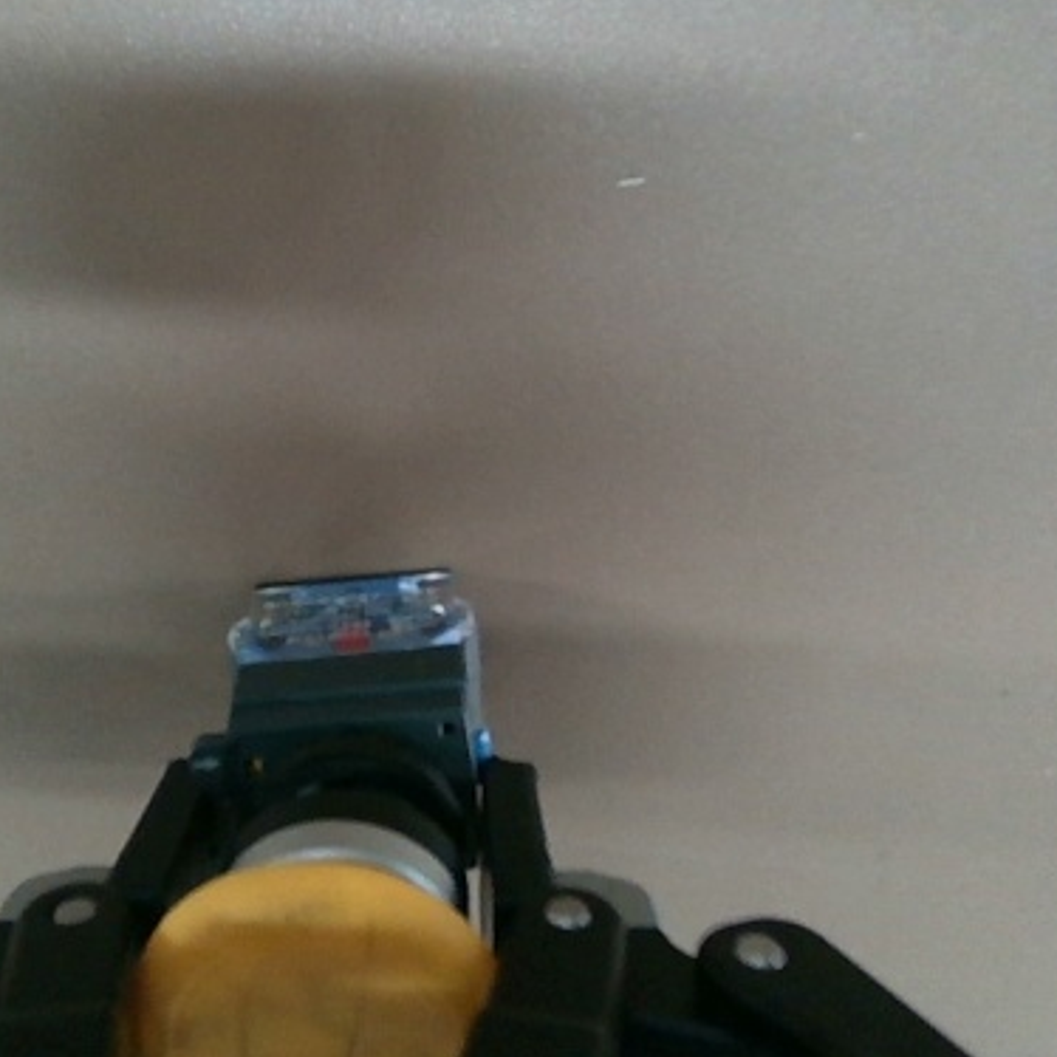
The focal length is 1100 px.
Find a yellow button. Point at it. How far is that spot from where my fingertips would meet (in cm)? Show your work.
Where the fingertips would meet: pixel (356, 829), depth ≈ 16.4 cm
Yellow button: pixel (298, 984), depth ≈ 10.5 cm
Forward = object depth - fingertip depth = 10.5 - 16.4 = -5.9 cm
Right of the fingertips ≈ -0.2 cm
Down from the fingertips ≈ -0.6 cm
Distance = sqrt(forward^2 + right^2 + down^2) = sqrt((-5.9)^2 + (-0.2)^2 + (-0.6)^2) = 5.9 cm
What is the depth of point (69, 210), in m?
0.157
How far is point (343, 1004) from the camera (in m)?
0.105
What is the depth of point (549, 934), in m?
0.113
